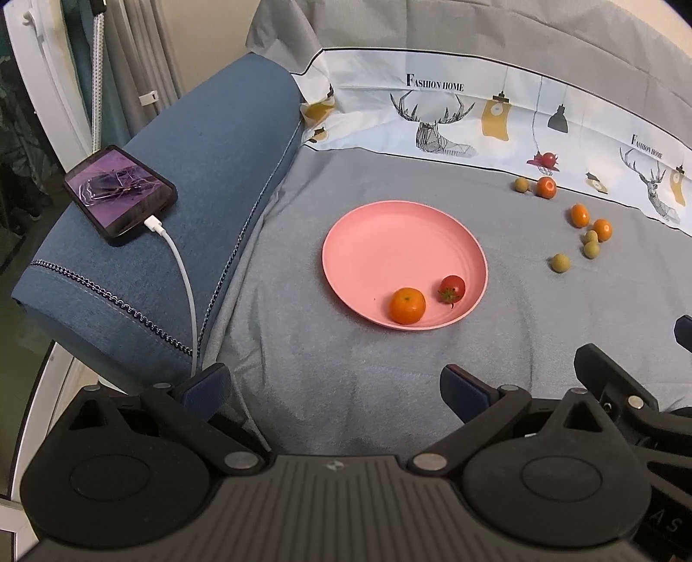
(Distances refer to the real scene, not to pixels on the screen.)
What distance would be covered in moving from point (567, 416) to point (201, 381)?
4.88 inches

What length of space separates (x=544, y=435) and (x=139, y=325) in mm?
262

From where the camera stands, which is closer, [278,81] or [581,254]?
[581,254]

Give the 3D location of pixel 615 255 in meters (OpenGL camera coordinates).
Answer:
(0.473, 0.056, -0.397)

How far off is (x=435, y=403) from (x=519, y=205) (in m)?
0.369

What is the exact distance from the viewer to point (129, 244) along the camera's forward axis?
0.229 m

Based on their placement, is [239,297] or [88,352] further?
[239,297]

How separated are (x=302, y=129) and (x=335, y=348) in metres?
0.469

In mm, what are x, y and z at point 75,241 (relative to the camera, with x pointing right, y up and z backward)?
(-237, 42, -214)

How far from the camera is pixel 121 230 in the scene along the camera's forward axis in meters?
0.218

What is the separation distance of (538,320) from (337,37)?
625 mm

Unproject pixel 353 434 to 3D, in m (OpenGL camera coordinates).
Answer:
(0.014, -0.138, -0.283)

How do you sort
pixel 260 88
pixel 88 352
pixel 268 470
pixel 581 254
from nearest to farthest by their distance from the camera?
pixel 268 470 → pixel 88 352 → pixel 581 254 → pixel 260 88

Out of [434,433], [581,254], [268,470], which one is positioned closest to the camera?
[268,470]

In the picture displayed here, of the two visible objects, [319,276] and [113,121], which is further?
[113,121]

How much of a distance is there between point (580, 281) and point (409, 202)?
28.1cm

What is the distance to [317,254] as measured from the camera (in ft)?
1.319

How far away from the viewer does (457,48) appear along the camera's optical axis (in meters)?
0.488

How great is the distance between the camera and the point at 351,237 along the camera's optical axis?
1.347ft

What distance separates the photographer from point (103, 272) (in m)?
0.210

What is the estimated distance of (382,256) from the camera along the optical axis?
1.306 ft

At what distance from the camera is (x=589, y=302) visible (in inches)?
13.76

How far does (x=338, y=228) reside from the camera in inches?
15.90
